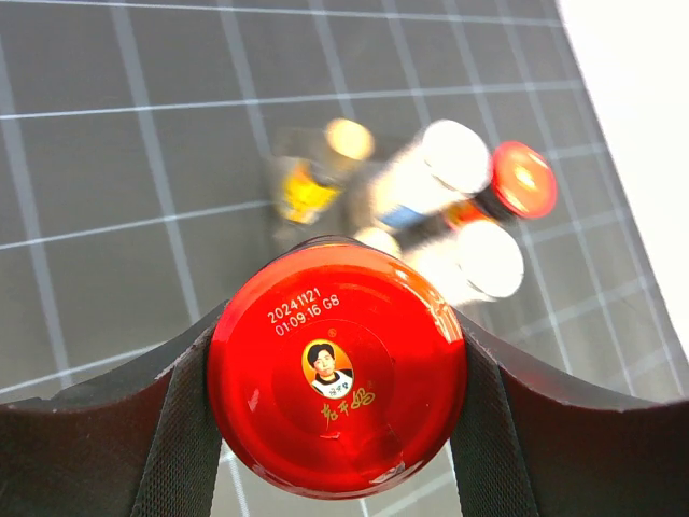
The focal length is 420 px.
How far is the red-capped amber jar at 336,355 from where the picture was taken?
104 millimetres
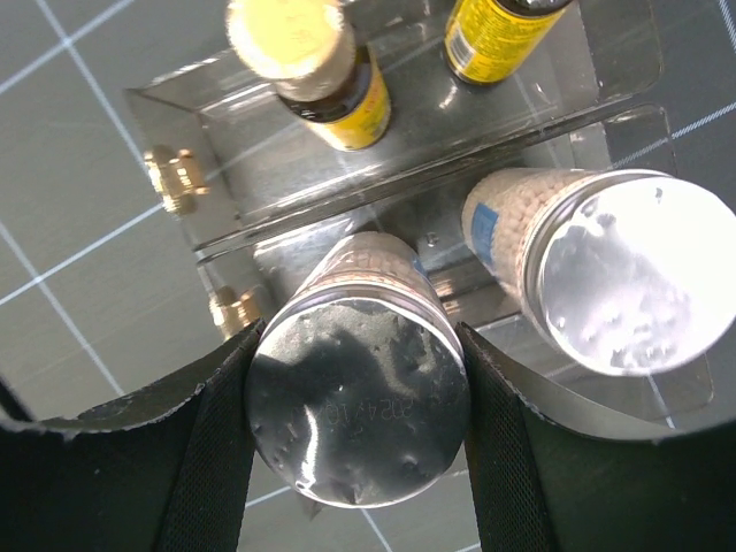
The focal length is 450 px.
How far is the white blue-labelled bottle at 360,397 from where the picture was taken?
115 millimetres
